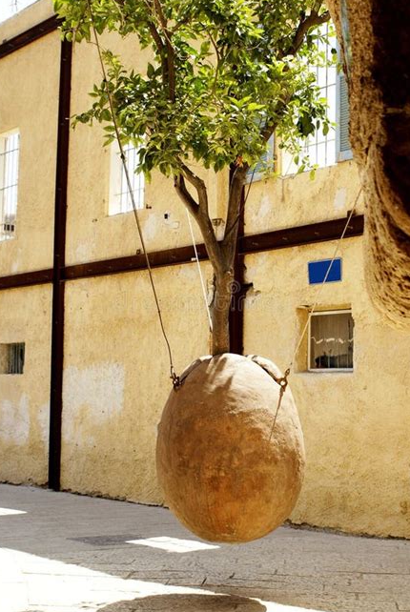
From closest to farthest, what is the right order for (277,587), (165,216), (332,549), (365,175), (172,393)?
(365,175) → (172,393) → (277,587) → (332,549) → (165,216)

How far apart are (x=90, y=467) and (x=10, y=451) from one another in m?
1.96

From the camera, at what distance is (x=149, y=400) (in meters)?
11.3

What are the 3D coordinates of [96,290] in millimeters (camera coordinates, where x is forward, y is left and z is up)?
(12479, 1482, 215)

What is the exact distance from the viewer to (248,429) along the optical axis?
16.2 feet

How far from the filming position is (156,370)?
11.3 m

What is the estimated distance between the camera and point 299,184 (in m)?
9.80

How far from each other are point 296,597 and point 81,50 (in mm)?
9613

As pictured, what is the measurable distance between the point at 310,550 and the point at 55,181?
7502 mm

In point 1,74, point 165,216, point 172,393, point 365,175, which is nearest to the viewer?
point 365,175

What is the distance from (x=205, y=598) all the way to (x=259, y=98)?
3.48 meters

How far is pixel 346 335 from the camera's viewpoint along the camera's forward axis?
9.32 metres

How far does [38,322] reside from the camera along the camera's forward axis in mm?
13460

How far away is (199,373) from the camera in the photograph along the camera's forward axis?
5247mm

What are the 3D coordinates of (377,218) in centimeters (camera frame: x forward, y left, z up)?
(155, -29, 15)

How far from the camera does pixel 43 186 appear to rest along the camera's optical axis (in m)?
13.8

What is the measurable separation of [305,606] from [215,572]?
136 centimetres

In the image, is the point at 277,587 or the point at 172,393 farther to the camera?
the point at 277,587

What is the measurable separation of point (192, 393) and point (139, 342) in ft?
21.6

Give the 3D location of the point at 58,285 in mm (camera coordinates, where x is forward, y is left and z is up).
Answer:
(13082, 2102, 294)

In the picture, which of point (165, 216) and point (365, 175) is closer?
point (365, 175)

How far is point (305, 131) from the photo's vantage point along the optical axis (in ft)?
22.8
